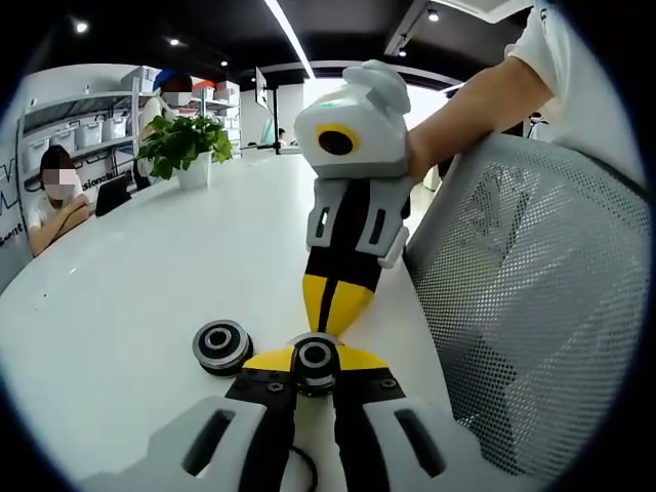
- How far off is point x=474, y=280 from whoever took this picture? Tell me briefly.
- Around 15.9 centimetres.
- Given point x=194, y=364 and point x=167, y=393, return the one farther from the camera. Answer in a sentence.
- Point x=194, y=364 is deeper.
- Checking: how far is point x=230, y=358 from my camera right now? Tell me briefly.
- Somewhere near 11.5 centimetres.
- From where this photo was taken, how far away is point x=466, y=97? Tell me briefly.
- Somewhere near 15.9 centimetres.
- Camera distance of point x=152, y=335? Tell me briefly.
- 13.7 centimetres from the camera.
